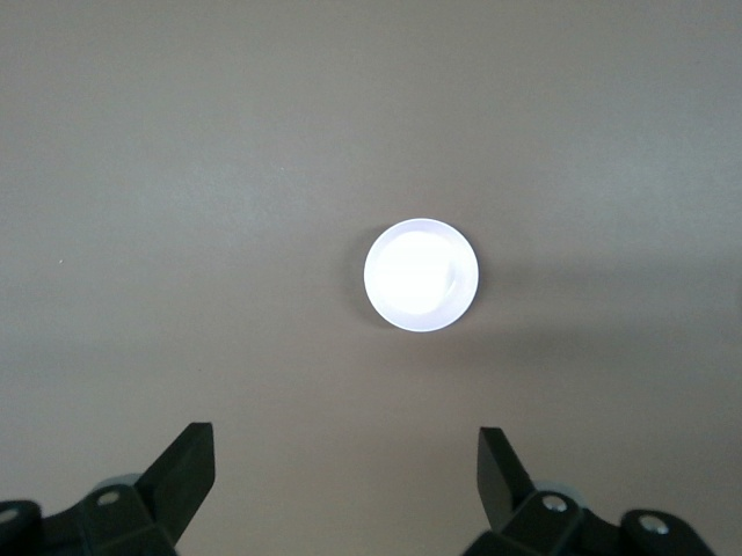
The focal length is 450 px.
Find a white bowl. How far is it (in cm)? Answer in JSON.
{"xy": [421, 272], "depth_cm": 50.8}
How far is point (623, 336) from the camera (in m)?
0.514
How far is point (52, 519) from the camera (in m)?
0.108
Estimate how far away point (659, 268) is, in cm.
50.5
